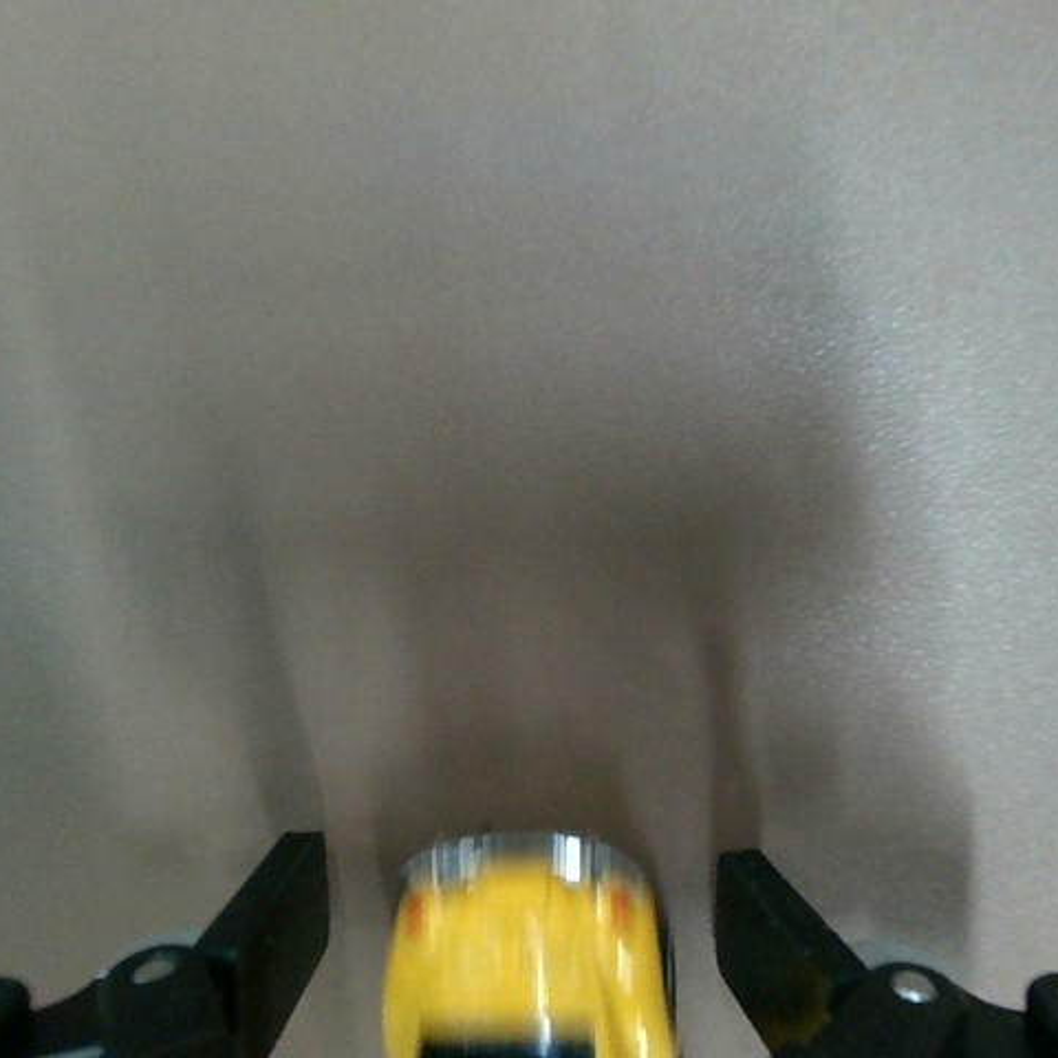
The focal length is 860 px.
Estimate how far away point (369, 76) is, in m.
0.128
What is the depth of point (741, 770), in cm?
13.5
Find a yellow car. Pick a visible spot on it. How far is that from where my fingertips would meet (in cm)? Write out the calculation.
Where the fingertips would meet: pixel (528, 861), depth ≈ 16.4 cm
Yellow car: pixel (527, 953), depth ≈ 11.8 cm
Ahead = object depth − fingertip depth = 11.8 − 16.4 = -4.6 cm
Right of the fingertips ≈ 0.3 cm
Down from the fingertips ≈ -0.5 cm
Total distance = √(ahead² + right² + down²) = √((-4.6)² + 0.3² + (-0.5)²) = 4.6 cm
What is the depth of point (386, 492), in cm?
13.6
